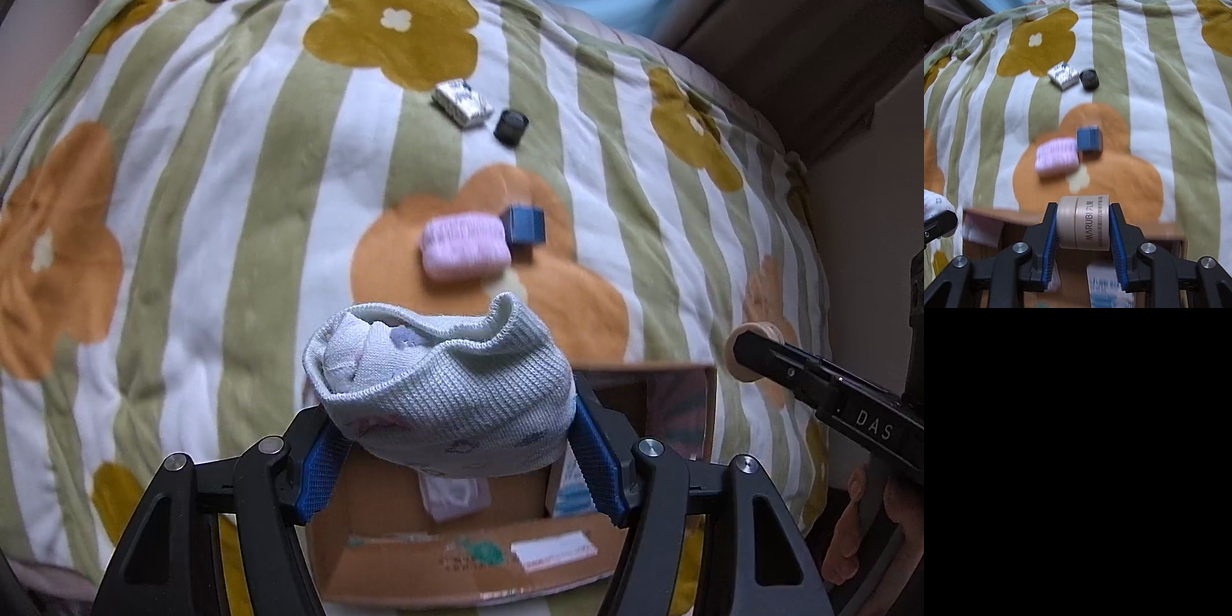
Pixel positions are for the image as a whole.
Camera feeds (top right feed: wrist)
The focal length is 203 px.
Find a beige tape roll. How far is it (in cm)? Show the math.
Location: (1083, 222)
Edge pixels: (1083, 195), (1083, 250)
Apparent size = 250 - 195 = 55 px
Real size ~ 3.2 cm
Depth = focal length * real size / apparent size = 203 * 3.2 / 55 = 11.8 cm
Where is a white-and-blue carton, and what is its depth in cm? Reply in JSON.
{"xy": [1110, 291], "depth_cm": 23.9}
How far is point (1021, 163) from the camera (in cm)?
40.6
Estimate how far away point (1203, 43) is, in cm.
33.5
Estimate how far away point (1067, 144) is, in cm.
34.6
